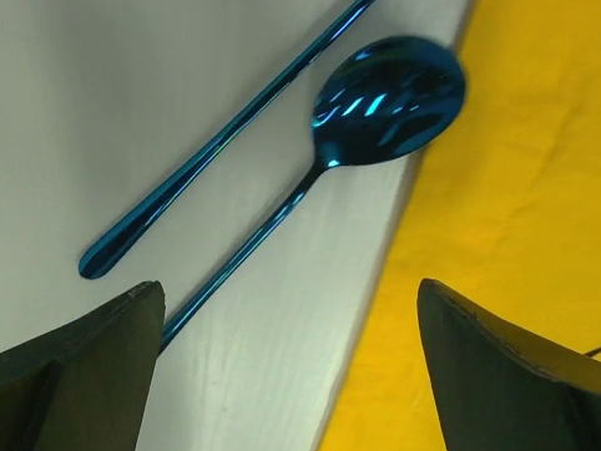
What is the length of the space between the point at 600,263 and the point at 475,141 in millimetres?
84

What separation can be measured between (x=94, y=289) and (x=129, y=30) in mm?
104

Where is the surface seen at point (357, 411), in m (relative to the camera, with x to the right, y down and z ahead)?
(0.028, 0.093, 0.241)

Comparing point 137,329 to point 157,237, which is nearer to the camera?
point 137,329

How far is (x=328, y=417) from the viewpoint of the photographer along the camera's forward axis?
243 mm

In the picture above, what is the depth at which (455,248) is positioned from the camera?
0.198 m

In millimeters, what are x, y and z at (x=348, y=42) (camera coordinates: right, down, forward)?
(15, -59, 158)

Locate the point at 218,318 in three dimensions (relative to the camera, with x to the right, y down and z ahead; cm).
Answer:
(-3.5, 4.0, 20.8)

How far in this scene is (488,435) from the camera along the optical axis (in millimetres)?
96

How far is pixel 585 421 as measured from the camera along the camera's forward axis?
2.54 inches

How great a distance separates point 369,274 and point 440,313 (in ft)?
0.251

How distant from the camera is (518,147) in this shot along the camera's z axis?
0.179m

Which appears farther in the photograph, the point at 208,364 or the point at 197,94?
the point at 208,364

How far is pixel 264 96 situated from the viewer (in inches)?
6.42

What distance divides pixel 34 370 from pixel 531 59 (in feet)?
0.552

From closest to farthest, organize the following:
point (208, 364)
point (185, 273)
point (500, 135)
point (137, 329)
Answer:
point (137, 329) < point (500, 135) < point (185, 273) < point (208, 364)

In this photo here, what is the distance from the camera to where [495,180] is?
18.4 centimetres

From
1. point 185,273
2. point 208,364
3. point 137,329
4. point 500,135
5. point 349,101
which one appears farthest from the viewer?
point 208,364

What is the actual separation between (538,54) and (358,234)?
8.8 cm

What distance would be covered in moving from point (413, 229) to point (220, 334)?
0.094 metres

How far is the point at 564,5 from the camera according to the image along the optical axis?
15.6 centimetres

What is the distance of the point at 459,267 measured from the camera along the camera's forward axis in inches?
7.97

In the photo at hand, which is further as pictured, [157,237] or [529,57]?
[157,237]
